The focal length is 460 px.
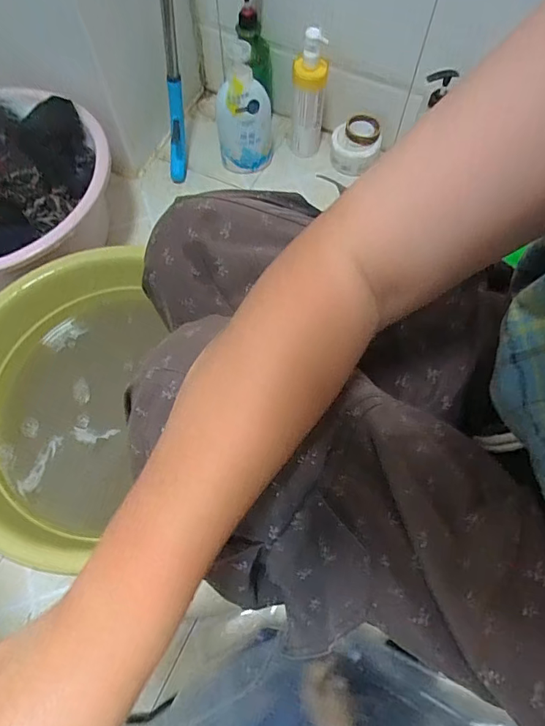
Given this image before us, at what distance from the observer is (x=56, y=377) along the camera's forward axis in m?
0.71

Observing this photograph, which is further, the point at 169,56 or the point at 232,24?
the point at 232,24

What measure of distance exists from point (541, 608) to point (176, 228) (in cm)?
36.3

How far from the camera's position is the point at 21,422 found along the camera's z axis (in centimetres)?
67.9

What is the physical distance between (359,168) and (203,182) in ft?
1.17

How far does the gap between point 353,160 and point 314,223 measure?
88.8cm

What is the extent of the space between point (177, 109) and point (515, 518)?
3.069 feet

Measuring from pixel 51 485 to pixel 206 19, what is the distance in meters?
0.96

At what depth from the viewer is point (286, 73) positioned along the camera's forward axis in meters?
0.91

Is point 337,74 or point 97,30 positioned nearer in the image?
point 97,30

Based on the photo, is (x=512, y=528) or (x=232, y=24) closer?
(x=512, y=528)

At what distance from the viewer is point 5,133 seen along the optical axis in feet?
2.48

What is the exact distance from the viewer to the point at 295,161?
1075 mm

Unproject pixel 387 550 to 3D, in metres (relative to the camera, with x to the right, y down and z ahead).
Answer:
(0.072, 0.116, 0.285)

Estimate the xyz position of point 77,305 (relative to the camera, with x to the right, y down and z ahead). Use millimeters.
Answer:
(-305, -89, 719)

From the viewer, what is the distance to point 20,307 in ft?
2.26

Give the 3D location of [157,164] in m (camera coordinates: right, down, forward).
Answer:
(-0.255, -0.440, 1.018)

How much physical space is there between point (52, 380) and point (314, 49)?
0.77 m

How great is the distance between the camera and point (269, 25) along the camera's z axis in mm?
952

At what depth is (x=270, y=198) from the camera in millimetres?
411

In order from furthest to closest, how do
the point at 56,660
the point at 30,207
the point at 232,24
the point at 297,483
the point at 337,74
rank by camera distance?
the point at 337,74 > the point at 232,24 > the point at 30,207 > the point at 297,483 > the point at 56,660

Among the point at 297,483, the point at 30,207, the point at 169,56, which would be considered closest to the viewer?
the point at 297,483

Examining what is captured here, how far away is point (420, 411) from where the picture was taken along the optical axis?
0.38m
